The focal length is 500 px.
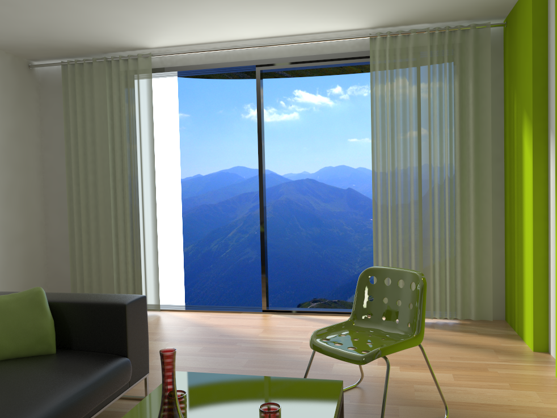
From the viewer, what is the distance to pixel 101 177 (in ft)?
16.9

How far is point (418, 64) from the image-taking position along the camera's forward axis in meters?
4.45

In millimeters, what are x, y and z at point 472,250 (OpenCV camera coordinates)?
(1698, 363, 4404)

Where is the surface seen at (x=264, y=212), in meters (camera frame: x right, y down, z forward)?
(-0.14, 0.03, 4.97)

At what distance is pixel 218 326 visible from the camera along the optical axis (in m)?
4.53

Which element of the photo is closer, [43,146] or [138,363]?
[138,363]

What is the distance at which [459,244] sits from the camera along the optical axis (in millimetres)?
4431

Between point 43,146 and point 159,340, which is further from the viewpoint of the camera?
point 43,146

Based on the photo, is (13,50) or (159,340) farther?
(13,50)

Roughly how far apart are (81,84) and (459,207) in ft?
12.8

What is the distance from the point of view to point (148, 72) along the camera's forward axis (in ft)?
16.4

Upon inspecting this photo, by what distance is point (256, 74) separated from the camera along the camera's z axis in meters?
4.93

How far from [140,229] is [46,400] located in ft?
10.1

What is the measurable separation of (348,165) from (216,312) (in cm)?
651

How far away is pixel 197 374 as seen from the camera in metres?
2.38

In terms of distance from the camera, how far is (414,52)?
174 inches

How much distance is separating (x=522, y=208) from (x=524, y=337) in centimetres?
99

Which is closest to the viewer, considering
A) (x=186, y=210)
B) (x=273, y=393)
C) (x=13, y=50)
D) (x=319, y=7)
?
(x=273, y=393)

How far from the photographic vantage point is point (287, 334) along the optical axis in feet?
13.9

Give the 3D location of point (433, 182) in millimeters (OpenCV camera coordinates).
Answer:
(1381, -233, 4494)

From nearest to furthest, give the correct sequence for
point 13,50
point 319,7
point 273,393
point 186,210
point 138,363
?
point 273,393 → point 138,363 → point 319,7 → point 13,50 → point 186,210

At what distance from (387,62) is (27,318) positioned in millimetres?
3499

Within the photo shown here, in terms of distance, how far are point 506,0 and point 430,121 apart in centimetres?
109
